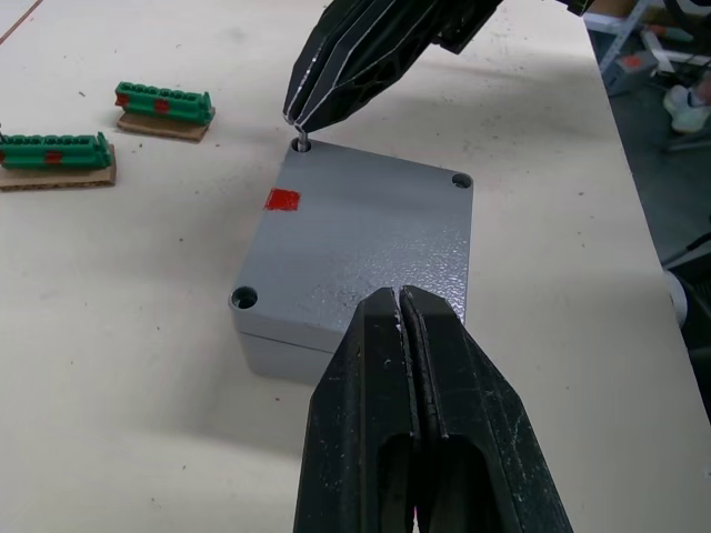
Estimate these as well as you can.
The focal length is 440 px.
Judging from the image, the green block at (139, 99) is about 0.05 m long.
